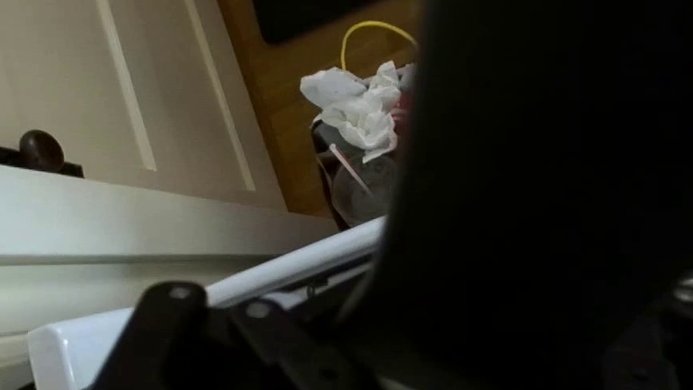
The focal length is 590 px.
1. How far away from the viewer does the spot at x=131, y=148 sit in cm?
100.7 cm
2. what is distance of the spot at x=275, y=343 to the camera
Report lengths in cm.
10.8 cm
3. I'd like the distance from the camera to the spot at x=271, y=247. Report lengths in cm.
94.7 cm
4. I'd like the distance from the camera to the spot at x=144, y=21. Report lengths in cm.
122.9 cm
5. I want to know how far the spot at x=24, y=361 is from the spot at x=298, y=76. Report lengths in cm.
119.5 cm
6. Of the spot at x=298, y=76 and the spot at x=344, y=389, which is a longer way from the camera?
the spot at x=298, y=76
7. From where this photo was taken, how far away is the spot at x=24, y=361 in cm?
44.5 cm
